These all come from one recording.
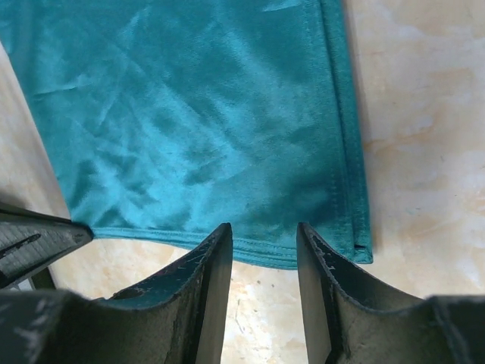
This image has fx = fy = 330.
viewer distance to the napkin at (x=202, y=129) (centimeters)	18
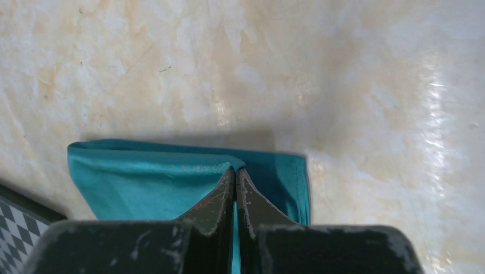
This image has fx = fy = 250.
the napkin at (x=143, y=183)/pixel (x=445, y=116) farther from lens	napkin at (x=143, y=183)
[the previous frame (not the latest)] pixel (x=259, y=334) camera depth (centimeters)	22
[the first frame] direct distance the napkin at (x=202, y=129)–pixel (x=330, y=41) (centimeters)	8
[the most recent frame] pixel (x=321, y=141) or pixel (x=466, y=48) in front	pixel (x=466, y=48)
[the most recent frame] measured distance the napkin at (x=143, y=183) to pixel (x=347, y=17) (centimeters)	21
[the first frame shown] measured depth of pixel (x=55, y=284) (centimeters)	41
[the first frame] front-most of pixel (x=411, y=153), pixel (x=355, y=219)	pixel (x=411, y=153)
